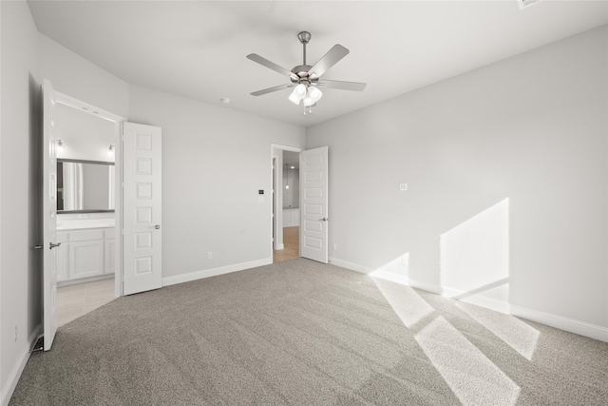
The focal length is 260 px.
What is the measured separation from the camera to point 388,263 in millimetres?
4168

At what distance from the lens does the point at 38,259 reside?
95.9 inches

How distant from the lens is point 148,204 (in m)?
3.59

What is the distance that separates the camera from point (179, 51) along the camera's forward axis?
9.05ft

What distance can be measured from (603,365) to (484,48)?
3012mm

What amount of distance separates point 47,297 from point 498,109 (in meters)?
4.86

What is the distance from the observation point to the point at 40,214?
241cm

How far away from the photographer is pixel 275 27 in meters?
2.36

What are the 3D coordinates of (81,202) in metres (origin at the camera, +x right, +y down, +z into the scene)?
(-3.80, -0.02, 4.42)

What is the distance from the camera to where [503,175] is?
116 inches

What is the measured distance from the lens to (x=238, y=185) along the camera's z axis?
183 inches

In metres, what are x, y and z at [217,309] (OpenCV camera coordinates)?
(-1.03, 1.26, 3.06)

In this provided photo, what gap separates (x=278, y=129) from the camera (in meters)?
5.20

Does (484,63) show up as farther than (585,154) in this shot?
Yes

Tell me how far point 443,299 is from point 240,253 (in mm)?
3252

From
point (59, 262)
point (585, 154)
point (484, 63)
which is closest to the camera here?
point (585, 154)

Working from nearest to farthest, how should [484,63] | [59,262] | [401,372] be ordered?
1. [401,372]
2. [484,63]
3. [59,262]

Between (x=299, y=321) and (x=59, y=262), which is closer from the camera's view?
(x=299, y=321)

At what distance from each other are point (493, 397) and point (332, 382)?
106 cm

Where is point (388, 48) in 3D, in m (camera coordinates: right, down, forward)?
(0.87, -1.61, 2.69)

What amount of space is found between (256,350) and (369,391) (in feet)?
3.19

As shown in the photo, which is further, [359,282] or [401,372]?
[359,282]

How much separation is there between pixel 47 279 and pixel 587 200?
4.91 m
